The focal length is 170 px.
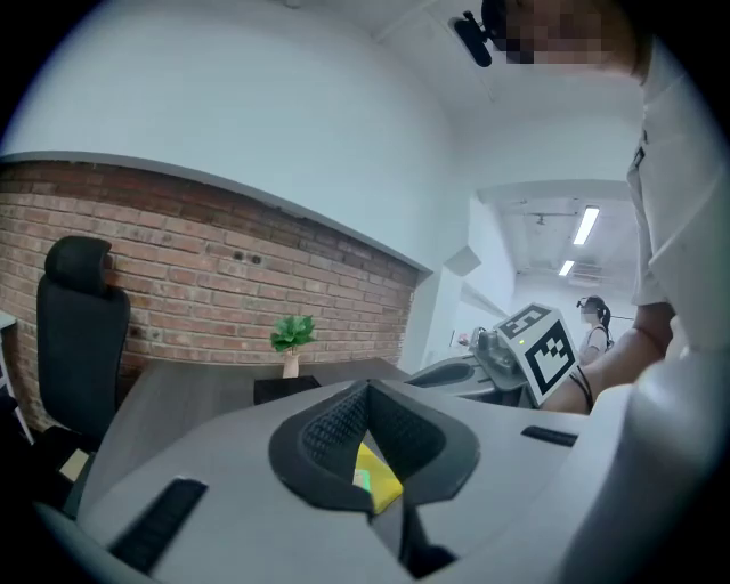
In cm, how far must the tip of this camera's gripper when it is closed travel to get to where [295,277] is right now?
71.2

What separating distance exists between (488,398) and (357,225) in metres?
0.75

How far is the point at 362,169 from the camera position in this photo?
71.4cm

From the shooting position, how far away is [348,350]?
97.0cm

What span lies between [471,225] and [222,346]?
62.33 inches

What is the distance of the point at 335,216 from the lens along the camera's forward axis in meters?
0.67

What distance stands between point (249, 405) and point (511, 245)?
17.127 feet

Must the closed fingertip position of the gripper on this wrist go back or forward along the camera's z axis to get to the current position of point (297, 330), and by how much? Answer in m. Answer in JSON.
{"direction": "forward", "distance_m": 0.428}

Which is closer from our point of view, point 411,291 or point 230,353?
point 230,353

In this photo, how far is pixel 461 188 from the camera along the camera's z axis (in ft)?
3.61

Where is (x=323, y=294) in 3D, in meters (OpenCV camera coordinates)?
(-0.202, 0.015, 0.835)

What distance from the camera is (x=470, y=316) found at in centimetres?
224.1

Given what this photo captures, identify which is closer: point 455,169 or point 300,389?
point 300,389

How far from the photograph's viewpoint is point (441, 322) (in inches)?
49.12

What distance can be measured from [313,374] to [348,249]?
2.108ft

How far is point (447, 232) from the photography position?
44.64 inches

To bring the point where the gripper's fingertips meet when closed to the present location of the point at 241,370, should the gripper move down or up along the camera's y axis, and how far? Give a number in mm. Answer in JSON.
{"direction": "down", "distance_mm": 267}

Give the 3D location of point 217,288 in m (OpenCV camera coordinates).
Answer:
(-0.562, -0.014, 0.541)

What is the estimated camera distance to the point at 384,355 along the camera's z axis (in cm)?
118.0

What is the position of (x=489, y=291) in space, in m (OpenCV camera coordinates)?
(1.907, -0.005, 2.277)

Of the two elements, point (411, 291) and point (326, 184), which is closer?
point (326, 184)

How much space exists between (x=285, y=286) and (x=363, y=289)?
1.423ft

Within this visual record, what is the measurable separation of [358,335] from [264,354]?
52.8cm

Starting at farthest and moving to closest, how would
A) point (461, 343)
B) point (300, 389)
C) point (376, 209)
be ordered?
point (461, 343) → point (376, 209) → point (300, 389)

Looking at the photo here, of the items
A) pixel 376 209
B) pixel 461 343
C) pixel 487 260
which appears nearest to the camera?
pixel 376 209

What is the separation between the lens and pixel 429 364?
1225mm

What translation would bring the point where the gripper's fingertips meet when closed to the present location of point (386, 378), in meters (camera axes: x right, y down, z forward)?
(0.107, 0.402, 0.735)
